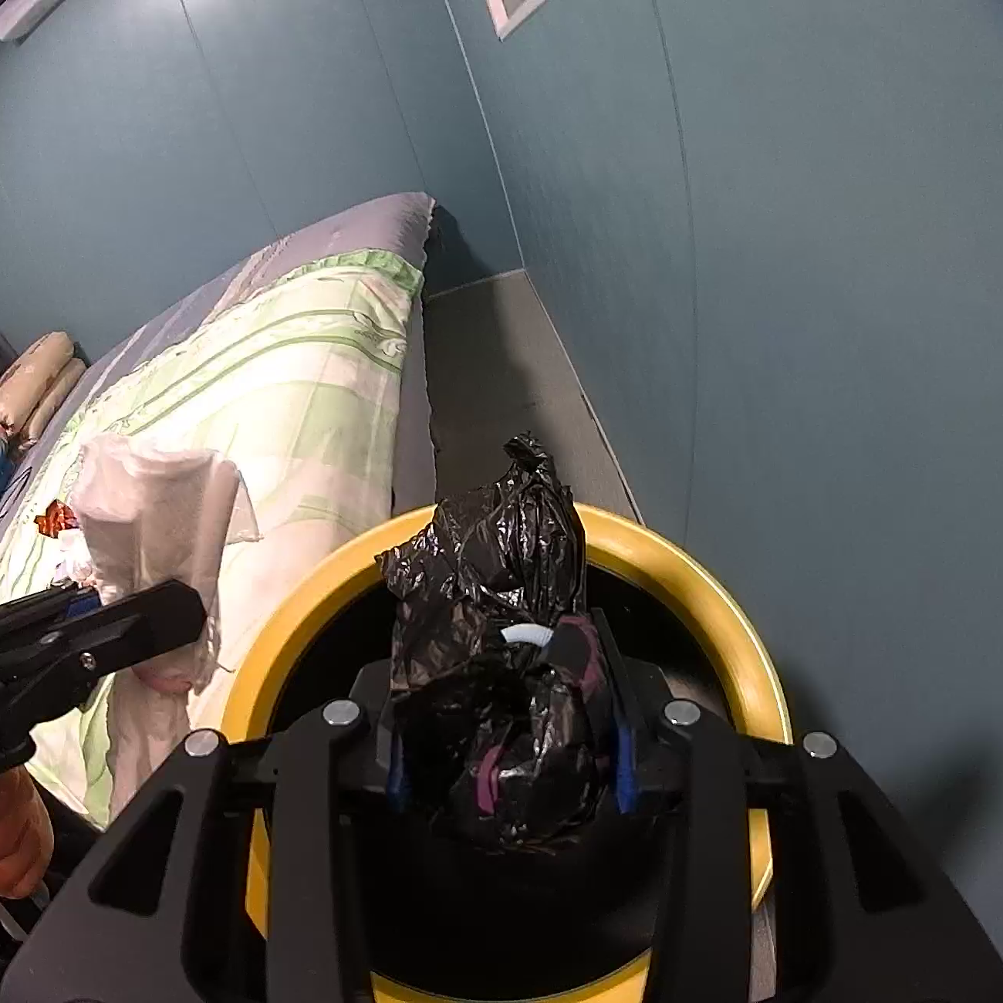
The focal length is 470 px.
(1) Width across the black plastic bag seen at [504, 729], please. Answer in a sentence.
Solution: The estimated width of the black plastic bag seen at [504, 729] is 4.3 cm.
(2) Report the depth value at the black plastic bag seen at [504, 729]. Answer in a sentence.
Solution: In this image, the depth of the black plastic bag seen at [504, 729] is roughly 8.3 cm.
